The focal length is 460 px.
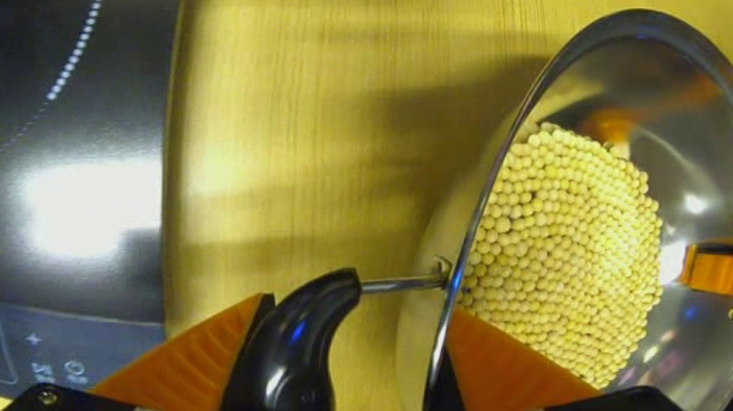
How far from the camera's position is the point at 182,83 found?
208 millimetres

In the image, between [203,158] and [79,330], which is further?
[203,158]

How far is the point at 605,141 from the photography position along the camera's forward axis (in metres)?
0.226

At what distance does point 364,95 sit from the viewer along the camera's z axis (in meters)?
0.242

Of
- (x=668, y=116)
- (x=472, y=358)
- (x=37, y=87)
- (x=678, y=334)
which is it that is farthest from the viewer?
(x=678, y=334)

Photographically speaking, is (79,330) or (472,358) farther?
(79,330)

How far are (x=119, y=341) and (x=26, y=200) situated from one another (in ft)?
0.249

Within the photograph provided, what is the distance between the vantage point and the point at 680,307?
0.251m

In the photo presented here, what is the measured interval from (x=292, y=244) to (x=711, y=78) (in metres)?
0.253

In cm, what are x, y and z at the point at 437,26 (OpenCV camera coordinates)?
(4.5, -12.3, 25.2)

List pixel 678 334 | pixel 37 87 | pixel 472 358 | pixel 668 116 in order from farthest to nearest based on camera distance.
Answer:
pixel 678 334
pixel 668 116
pixel 37 87
pixel 472 358

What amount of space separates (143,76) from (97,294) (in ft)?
0.336

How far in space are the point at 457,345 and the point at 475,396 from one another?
0.029 m

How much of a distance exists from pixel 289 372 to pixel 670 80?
0.230 metres

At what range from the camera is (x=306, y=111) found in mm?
232

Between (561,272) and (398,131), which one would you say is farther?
(398,131)

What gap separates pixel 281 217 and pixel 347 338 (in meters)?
0.090

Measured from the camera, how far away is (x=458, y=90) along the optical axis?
0.856 ft

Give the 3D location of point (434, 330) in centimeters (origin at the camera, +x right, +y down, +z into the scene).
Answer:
(1.8, 3.9, 11.8)

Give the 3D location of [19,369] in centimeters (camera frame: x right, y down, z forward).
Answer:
(-15.4, 9.8, 14.9)

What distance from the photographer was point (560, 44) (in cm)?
28.4

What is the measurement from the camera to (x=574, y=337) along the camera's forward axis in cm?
22.1

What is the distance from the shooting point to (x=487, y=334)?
0.129 metres
